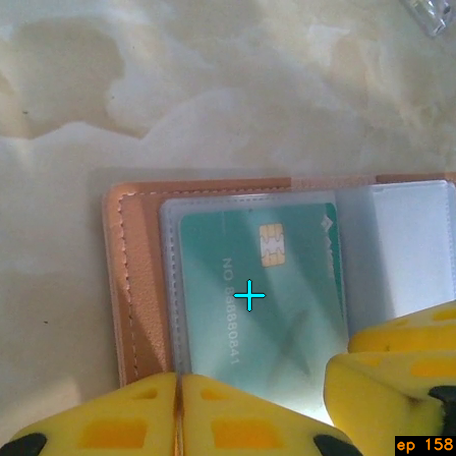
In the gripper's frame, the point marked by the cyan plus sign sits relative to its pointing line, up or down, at 1.6 cm up.
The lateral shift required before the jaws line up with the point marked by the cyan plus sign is 1.8 cm to the right.
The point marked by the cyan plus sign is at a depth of 10.3 cm.
